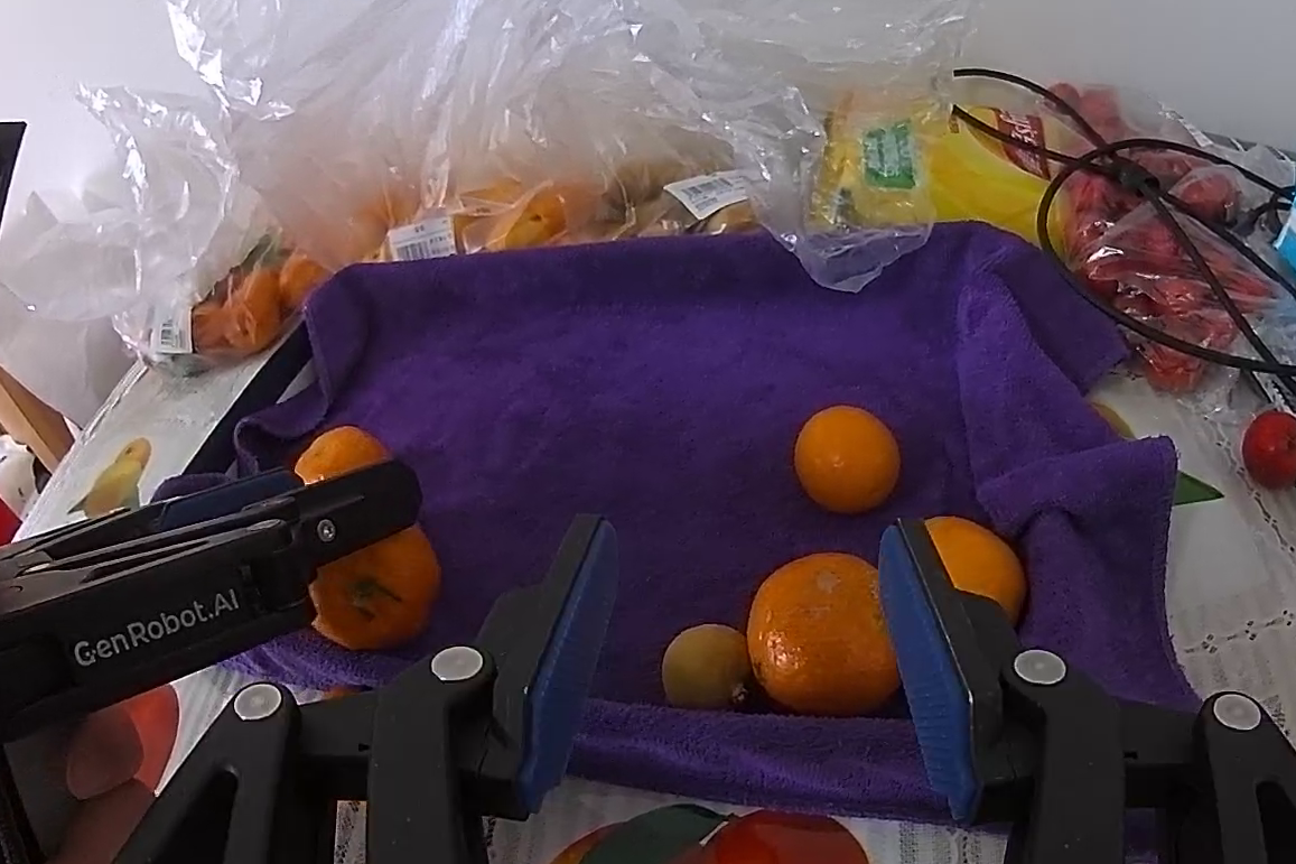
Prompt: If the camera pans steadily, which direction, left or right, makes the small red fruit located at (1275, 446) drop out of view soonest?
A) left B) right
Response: A

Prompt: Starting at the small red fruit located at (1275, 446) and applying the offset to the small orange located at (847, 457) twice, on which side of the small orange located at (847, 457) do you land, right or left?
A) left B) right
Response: A

